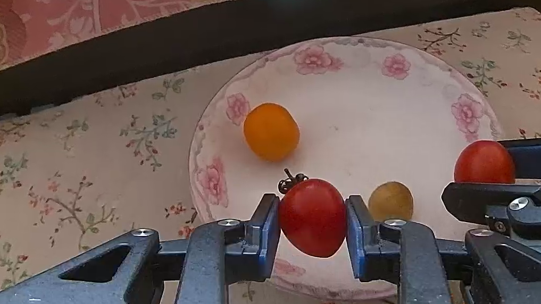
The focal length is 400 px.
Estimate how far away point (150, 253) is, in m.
0.087
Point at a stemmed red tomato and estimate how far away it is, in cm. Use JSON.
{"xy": [311, 224], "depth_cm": 13.8}
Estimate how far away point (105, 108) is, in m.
0.293
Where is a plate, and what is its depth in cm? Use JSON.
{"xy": [471, 110], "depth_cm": 23.6}
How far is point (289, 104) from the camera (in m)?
0.270
